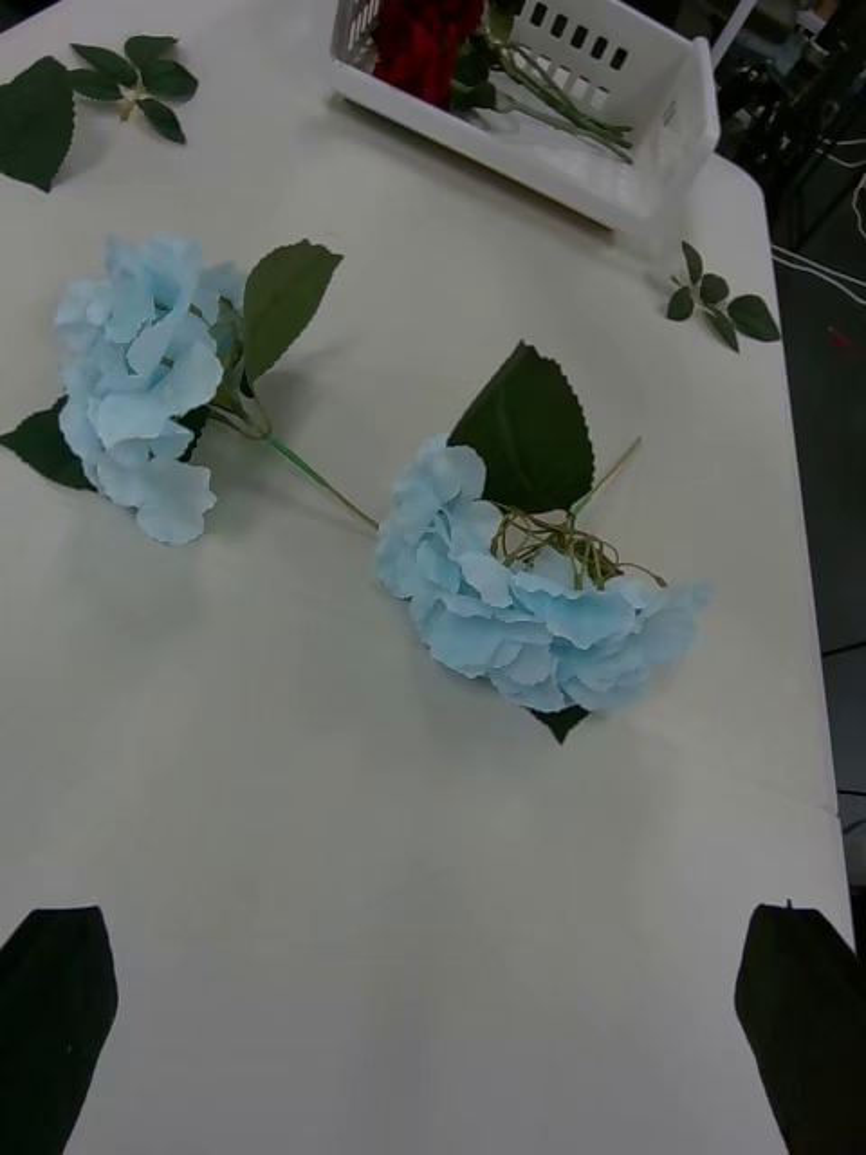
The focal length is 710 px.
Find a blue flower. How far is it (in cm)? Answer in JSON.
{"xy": [437, 544], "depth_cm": 37.0}
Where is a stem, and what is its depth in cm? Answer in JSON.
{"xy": [298, 462], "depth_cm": 41.2}
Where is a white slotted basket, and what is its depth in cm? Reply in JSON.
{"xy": [668, 94], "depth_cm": 77.6}
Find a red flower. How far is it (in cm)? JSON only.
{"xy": [419, 49], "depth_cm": 62.2}
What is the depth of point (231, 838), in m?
0.304
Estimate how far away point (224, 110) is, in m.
0.583
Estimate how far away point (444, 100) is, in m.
0.661
